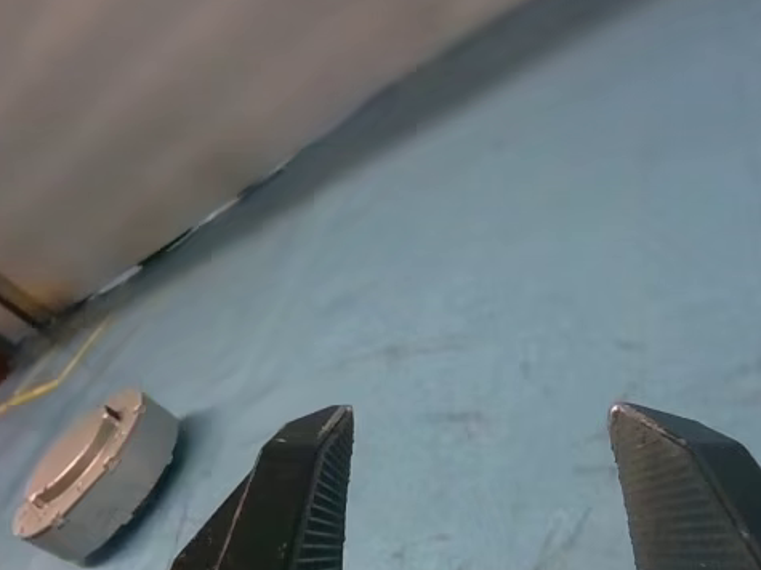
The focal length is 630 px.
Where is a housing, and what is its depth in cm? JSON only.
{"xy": [95, 477], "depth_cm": 30.8}
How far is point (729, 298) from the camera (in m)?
0.20
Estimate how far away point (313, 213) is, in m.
0.52
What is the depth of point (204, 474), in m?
0.35
